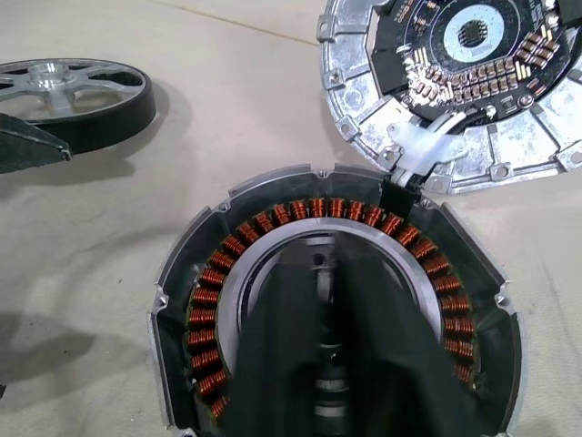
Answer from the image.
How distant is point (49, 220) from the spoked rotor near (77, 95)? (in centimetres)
9.1 cm

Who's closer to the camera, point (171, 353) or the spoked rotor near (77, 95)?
point (171, 353)

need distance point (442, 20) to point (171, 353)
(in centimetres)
13.6 cm

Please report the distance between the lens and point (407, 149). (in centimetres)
12.1 cm

